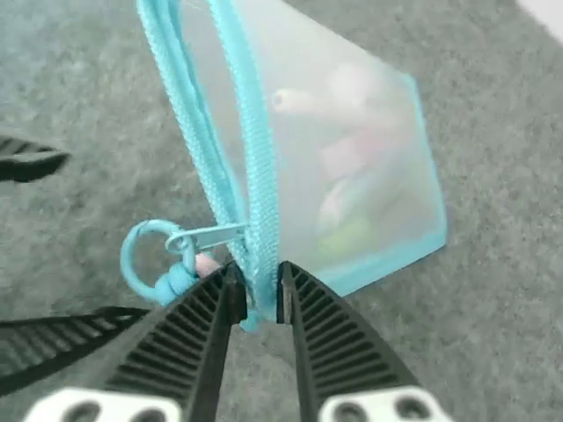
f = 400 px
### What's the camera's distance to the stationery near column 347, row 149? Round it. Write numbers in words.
Eleven inches

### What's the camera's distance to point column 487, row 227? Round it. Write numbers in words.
Twelve inches

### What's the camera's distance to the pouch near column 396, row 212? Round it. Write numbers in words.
Eleven inches

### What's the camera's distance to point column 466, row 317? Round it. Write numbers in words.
Eleven inches

